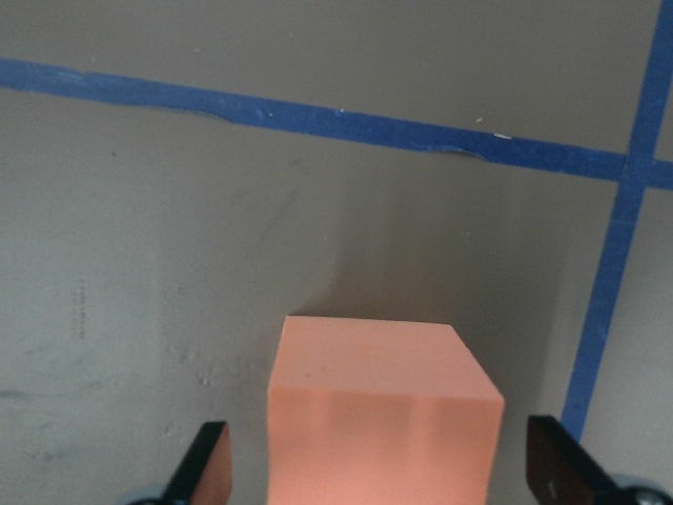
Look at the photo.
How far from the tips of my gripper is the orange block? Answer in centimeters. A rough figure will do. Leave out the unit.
4
